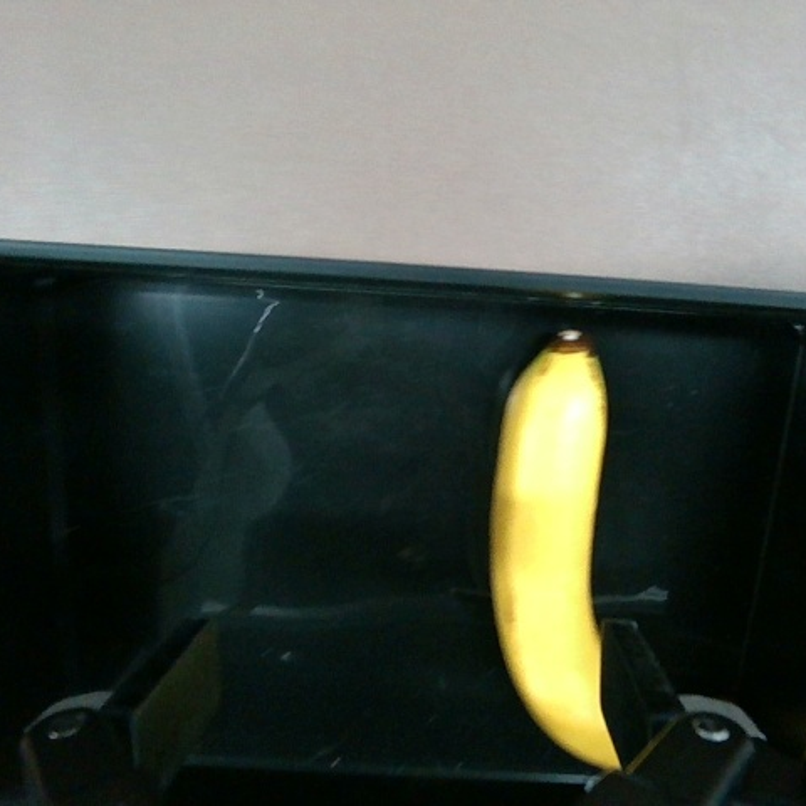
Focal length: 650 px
> How much farther forward along the gripper's pointing direction is the curved yellow banana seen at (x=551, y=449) than the fingertips in mm?
Approximately 69 millimeters
> does the gripper's pointing line pass within 40 millimeters of the curved yellow banana
(yes/no)
No
